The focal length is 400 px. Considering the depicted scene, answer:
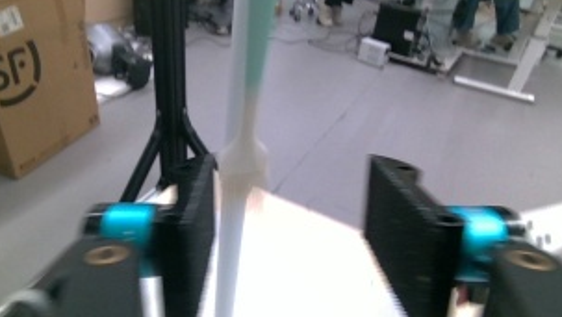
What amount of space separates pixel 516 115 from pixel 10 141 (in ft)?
9.46

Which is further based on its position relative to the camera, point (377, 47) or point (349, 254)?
point (377, 47)

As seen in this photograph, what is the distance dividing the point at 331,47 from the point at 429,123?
1.34m

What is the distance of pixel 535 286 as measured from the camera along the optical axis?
7.9cm

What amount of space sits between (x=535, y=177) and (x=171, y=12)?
195.5cm

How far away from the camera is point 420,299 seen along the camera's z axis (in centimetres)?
10.9

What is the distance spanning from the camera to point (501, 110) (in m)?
2.80

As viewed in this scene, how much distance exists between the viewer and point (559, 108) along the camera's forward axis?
9.685 ft

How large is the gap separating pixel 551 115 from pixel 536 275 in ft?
10.69

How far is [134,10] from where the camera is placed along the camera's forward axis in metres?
3.06

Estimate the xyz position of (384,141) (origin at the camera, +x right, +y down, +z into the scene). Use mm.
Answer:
(563, -90, 2252)

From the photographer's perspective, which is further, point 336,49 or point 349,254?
point 336,49

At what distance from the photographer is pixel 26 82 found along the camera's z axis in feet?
4.80

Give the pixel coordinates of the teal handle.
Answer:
(264,21)

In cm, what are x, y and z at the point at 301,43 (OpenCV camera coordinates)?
(16.9, -98.7, 350.6)

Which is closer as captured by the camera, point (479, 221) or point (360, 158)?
point (479, 221)

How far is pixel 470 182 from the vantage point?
6.616 ft

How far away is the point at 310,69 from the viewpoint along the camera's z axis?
9.955 ft
